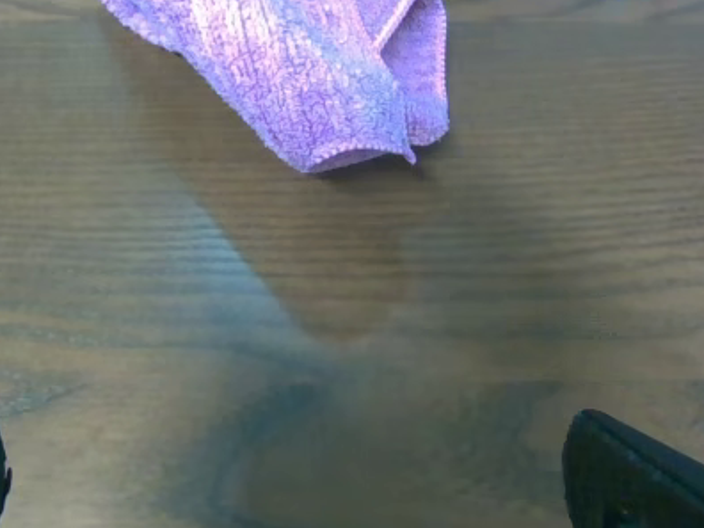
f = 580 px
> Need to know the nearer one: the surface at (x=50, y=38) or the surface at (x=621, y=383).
Should be the surface at (x=621, y=383).
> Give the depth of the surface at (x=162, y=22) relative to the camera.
Close to 200 mm.
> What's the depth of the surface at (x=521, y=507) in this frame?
Estimated at 182 mm.
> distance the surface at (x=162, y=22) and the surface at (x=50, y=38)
It's about 89 mm.
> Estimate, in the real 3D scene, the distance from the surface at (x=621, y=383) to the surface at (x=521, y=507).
My estimate is 56 mm.
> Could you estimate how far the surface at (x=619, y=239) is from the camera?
I'd estimate 234 mm.
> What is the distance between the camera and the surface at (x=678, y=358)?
It's roughly 213 mm from the lens.
